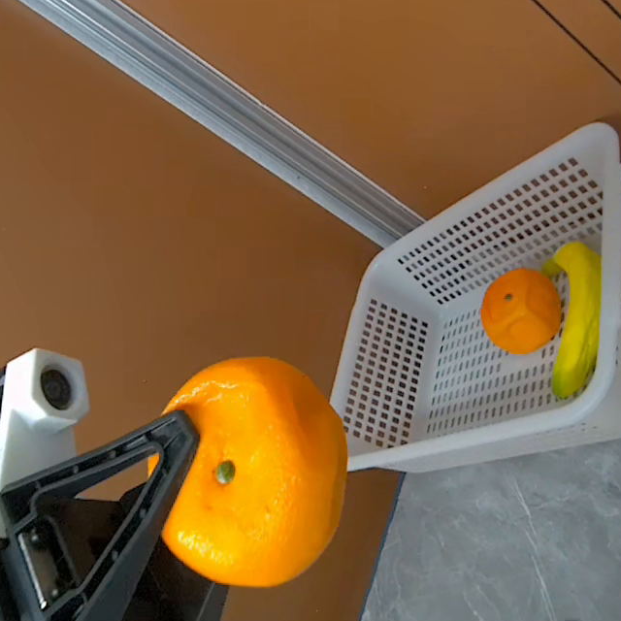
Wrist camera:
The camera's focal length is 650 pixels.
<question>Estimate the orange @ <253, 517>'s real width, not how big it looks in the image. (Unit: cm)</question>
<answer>5.3</answer>
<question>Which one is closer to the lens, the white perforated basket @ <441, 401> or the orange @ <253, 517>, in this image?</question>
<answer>orange</answer>
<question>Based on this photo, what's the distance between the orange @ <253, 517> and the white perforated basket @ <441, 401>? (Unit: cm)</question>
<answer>54.6</answer>
